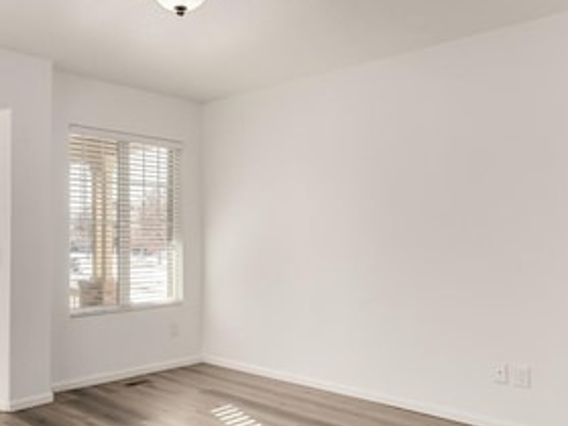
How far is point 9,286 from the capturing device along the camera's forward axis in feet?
12.5

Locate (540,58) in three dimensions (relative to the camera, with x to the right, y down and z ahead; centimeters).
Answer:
(155, -96, 405)

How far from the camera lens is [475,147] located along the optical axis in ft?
14.1

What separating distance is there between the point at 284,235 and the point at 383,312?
1111 millimetres

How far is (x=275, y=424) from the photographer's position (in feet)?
12.8

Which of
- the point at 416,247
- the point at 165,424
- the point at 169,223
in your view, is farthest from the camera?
the point at 169,223

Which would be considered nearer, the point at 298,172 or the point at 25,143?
the point at 25,143

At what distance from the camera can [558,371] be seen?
393 cm

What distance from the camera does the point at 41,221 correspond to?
405 centimetres

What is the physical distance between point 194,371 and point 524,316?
2.78 m

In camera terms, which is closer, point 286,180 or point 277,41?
point 277,41

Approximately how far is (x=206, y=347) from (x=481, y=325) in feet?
8.75

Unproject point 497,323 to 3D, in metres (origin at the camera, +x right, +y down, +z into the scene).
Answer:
(1.37, 0.76, 4.15)

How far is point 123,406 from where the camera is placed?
405 centimetres

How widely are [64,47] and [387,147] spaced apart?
2.57m

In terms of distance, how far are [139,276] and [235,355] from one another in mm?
1234

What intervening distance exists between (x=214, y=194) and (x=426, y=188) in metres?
2.10

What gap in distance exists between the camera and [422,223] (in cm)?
447

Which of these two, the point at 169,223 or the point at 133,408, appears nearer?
the point at 133,408

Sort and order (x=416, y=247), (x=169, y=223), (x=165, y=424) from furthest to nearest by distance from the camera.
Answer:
(x=169, y=223), (x=416, y=247), (x=165, y=424)

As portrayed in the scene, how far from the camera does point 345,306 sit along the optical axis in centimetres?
481

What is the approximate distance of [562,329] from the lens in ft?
12.9

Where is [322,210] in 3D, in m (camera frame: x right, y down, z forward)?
(0.28, -0.01, 4.96)
